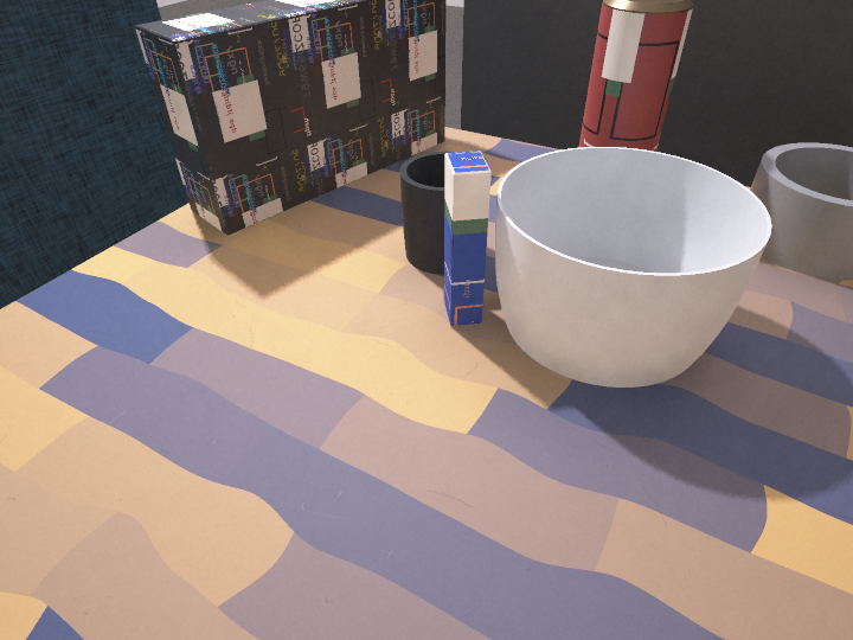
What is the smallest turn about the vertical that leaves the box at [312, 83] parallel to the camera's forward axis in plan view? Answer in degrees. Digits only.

45

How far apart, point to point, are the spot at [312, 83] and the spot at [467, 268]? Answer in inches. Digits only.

8

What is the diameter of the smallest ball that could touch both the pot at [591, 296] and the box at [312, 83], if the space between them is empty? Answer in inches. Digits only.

7

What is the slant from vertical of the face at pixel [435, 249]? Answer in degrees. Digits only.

2

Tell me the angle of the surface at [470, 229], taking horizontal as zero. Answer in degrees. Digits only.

90

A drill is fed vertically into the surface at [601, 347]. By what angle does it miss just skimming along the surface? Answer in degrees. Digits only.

8

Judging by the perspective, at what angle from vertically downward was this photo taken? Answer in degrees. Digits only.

50

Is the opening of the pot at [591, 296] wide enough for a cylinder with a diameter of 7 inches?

Nope.

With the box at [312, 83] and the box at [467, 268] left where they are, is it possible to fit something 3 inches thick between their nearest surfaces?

Yep.

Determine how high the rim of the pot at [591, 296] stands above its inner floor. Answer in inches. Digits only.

3

